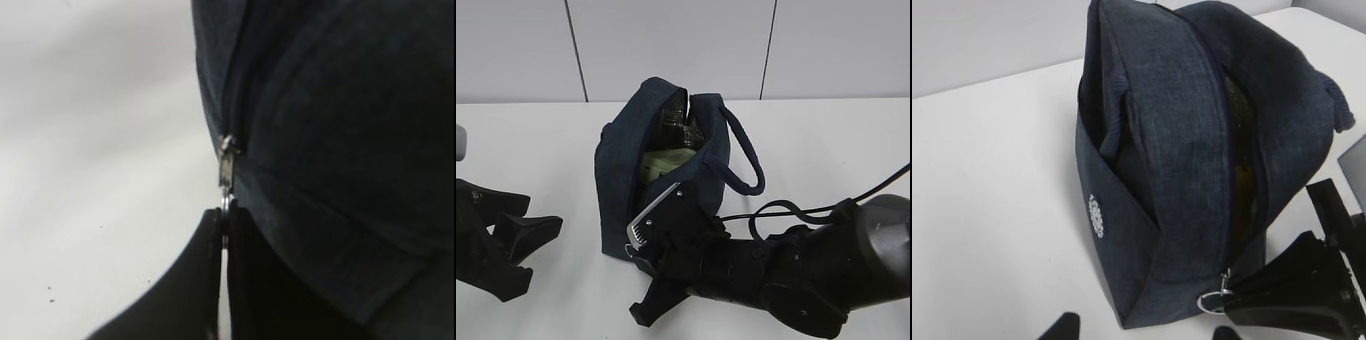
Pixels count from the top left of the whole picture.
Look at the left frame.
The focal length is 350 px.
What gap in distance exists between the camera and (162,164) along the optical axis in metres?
0.203

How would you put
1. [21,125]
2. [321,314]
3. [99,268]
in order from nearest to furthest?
[321,314]
[99,268]
[21,125]

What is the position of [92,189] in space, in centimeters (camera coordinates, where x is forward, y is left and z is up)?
(19.8, 7.7, -1.8)

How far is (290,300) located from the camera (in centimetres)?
6.9

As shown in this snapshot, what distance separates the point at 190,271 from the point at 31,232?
5.71 inches

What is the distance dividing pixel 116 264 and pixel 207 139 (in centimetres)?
8.5

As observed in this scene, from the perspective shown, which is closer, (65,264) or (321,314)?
(321,314)

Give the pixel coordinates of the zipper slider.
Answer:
[224,166]

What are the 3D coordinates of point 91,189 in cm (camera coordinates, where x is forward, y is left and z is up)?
(19.8, 7.8, -1.8)

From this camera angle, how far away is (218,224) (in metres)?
0.103

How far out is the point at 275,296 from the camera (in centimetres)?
7.0

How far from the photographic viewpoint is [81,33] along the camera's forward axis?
27.0 centimetres

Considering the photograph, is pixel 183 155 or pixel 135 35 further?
pixel 135 35

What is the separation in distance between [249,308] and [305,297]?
1.2 cm

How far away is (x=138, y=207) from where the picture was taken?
0.190 metres

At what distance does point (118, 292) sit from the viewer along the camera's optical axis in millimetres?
167

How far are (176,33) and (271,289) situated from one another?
230 millimetres

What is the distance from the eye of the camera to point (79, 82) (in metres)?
0.242
